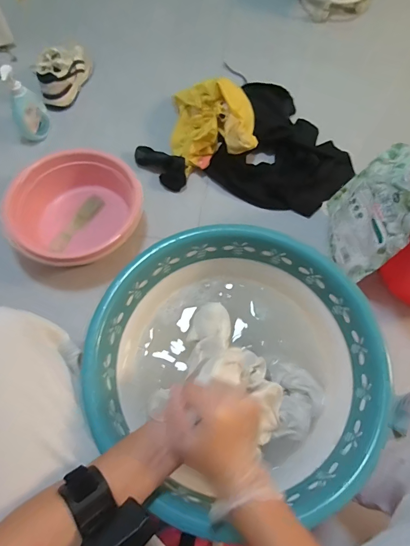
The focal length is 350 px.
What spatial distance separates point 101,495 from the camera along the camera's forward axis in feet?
1.039

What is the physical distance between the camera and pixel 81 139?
83.98 inches

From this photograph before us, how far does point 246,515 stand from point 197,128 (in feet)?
2.997

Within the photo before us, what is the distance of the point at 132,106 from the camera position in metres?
2.102

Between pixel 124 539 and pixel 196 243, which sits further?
pixel 196 243

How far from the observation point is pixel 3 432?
35.2 cm

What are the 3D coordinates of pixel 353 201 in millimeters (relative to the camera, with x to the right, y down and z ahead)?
(348, -167, 832)

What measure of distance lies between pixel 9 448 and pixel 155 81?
2134mm

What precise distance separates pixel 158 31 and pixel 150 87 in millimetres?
276

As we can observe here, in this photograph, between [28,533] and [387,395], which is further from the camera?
[387,395]

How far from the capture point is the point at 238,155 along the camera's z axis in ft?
3.239

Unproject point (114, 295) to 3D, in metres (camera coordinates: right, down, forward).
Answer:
(-0.118, 0.030, 0.462)

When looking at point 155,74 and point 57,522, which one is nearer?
point 57,522

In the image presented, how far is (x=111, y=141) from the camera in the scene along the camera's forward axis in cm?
217.5

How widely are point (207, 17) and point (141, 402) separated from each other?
2057 mm

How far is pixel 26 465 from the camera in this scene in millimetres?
343

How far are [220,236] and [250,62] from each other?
73.10 inches

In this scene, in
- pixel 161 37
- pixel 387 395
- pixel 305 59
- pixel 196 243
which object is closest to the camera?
pixel 387 395

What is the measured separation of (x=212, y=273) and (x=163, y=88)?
6.058 feet

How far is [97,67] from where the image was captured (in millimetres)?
1933

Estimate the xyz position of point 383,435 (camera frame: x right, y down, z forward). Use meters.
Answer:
(0.202, 0.183, 0.401)

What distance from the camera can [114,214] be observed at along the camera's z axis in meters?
0.934

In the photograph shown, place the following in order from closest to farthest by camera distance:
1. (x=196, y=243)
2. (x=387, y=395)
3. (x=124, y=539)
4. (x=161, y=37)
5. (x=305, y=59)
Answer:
(x=124, y=539) < (x=387, y=395) < (x=196, y=243) < (x=305, y=59) < (x=161, y=37)
